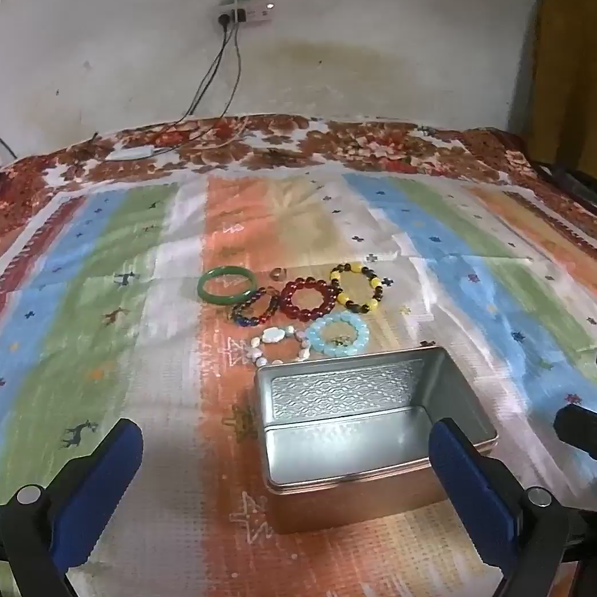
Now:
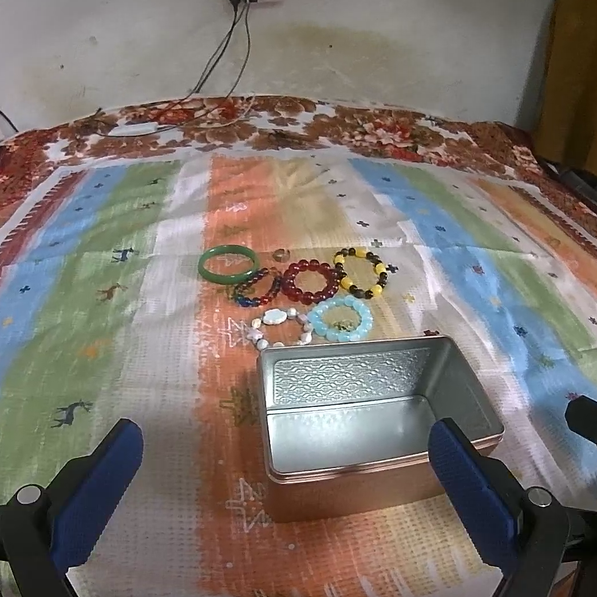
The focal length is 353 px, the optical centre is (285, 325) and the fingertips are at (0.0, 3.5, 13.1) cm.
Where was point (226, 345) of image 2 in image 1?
[226, 364]
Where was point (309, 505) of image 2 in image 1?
[310, 515]
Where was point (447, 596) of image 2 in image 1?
out of view
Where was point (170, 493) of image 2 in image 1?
[176, 508]
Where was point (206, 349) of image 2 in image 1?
[207, 369]
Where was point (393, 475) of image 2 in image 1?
[392, 483]
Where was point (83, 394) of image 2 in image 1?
[89, 416]
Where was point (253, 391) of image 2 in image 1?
[253, 408]
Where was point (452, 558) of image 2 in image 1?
[454, 563]
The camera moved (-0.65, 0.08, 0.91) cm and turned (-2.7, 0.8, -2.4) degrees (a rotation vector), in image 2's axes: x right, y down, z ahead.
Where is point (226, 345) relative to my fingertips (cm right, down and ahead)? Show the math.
In image 1: (226, 364)
Lens distortion: small
Without the rotation = (226, 364) rotated by (2.7, -0.8, 2.4) degrees = (220, 345)
Parallax in x = 220 − 226 = -6 px, too small to triangulate
Estimated depth ≈ 31.2 cm
Right of the camera = (x − centre x) × depth ÷ focal length = (226 − 285) × 31.2 ÷ 353 = -5.2 cm
Down from the camera = (y − centre y) × depth ÷ focal length = (345 − 325) × 31.2 ÷ 353 = 1.8 cm
From the fingertips = (right, down, depth) − fingertips = (-5.2, 1.8, 31.2) − (0.0, 3.5, 13.1) = (-5.2, -1.7, 18.1) cm
Would closing now pinch that exact spot? no
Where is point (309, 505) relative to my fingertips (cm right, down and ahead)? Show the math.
In image 1: (310, 515)
Lens distortion: too large to triangulate
Estimated depth ≈ 18.3 cm
Right of the camera ≈ 1.4 cm
Down from the camera ≈ 10.3 cm
From the fingertips = (right, down, depth) − fingertips = (1.4, 10.3, 18.3) − (0.0, 3.5, 13.1) = (1.4, 6.8, 5.2) cm
Would closing now pinch that exact spot? no
